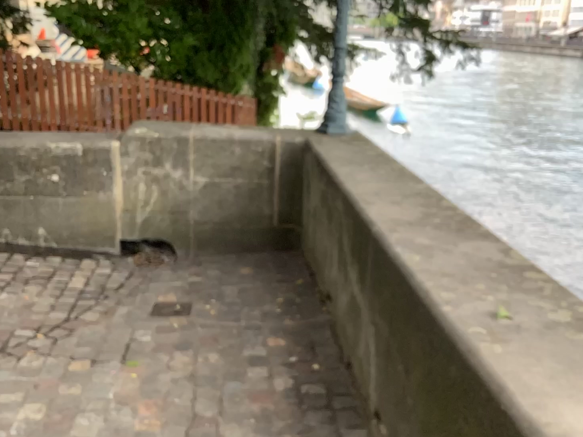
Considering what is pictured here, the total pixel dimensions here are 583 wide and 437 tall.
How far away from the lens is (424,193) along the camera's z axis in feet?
9.73

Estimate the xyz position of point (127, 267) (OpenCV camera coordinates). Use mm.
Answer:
(-1026, 312, 4043)

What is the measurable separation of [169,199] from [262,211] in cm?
62

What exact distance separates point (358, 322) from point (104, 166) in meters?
2.25

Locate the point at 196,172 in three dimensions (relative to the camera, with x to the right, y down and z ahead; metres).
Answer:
(-0.62, -0.30, 4.24)

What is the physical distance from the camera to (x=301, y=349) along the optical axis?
2.99m

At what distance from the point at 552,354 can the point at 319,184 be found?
2.22m

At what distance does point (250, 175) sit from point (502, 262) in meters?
2.47

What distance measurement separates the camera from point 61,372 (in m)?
2.70

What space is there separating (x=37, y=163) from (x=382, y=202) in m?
2.45

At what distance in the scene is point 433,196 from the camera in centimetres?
291

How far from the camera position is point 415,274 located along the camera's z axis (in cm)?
191

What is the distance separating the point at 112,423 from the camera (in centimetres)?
234

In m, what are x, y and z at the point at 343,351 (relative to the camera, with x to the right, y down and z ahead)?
(0.24, 0.61, 2.94)

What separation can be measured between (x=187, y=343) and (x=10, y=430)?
2.96 feet

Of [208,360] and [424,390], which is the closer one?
[424,390]

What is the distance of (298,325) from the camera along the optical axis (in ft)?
10.7

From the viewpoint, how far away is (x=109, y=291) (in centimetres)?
363

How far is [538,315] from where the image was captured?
1658 mm
